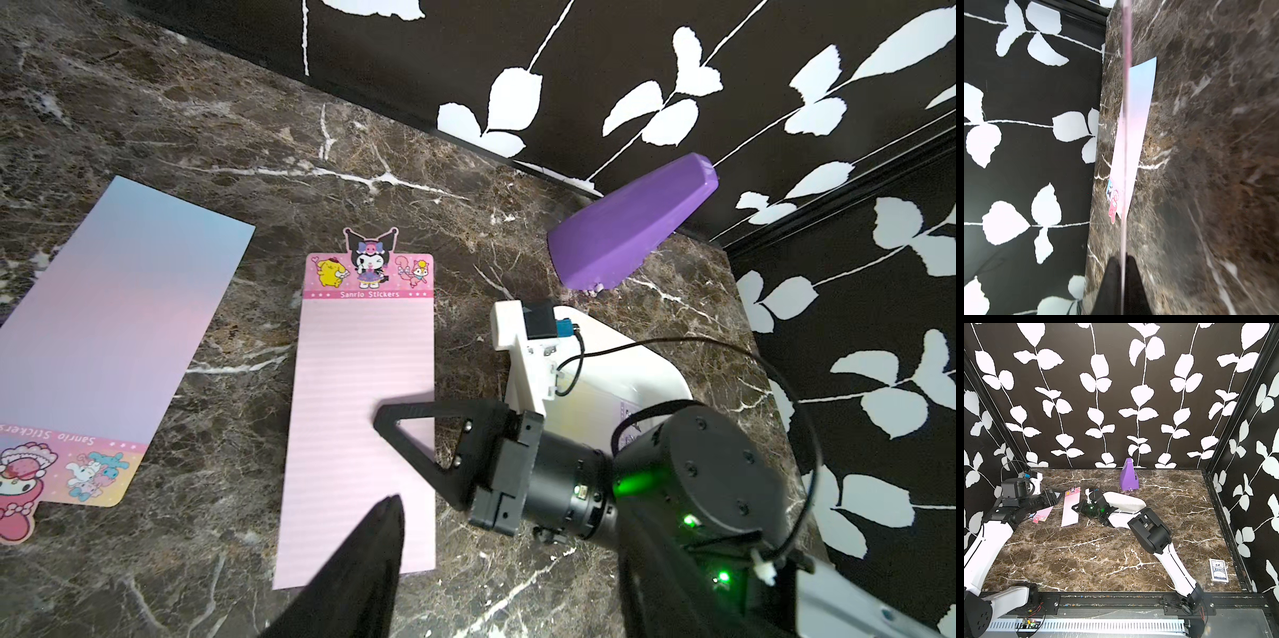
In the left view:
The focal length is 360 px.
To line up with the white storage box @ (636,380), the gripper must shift right.
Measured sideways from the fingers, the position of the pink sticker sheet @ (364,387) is 10.9 cm to the left.
